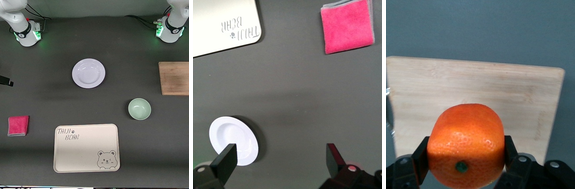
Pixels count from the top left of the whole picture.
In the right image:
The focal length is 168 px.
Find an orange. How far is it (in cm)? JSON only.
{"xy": [466, 145], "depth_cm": 12.1}
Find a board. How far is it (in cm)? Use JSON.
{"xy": [468, 94], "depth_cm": 32.3}
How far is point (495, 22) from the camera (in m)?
0.294
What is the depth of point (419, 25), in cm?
30.0
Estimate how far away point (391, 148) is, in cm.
38.3
